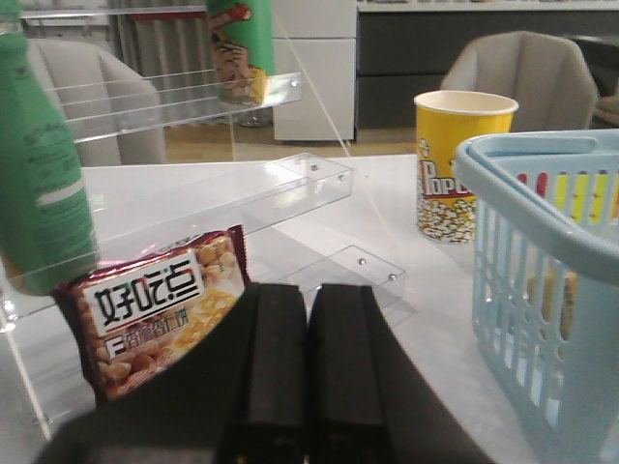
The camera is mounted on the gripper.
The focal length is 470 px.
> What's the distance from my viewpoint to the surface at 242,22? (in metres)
Approx. 0.467m.
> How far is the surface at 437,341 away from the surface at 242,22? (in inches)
Approx. 14.2in.
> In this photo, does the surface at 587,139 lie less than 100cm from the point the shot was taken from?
Yes.
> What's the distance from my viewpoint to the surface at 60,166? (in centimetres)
Approx. 32.0cm.
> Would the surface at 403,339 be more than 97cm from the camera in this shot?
No.
